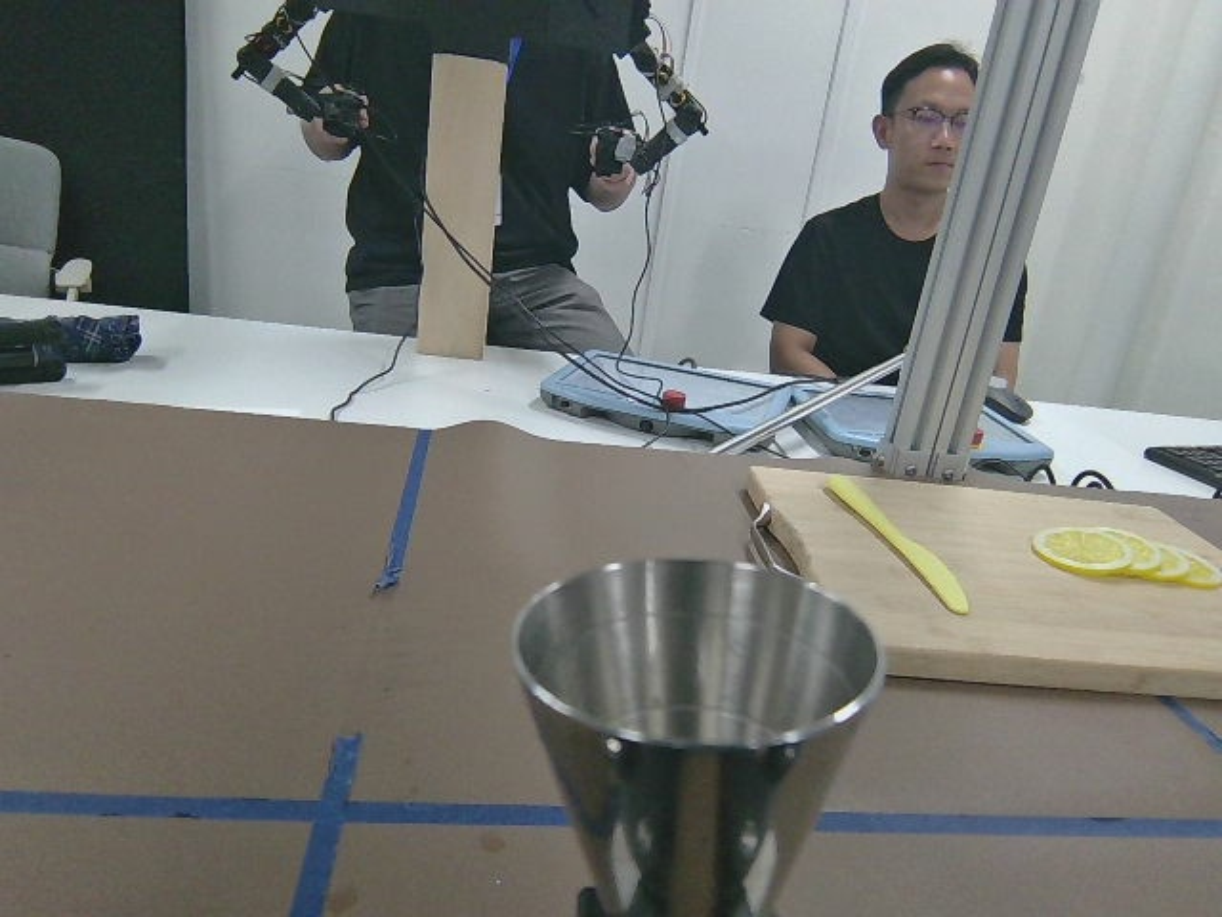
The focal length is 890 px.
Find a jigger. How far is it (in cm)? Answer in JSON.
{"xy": [701, 692], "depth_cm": 12.3}
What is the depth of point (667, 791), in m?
0.100
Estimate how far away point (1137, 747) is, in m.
0.412
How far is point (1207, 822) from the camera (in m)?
0.368
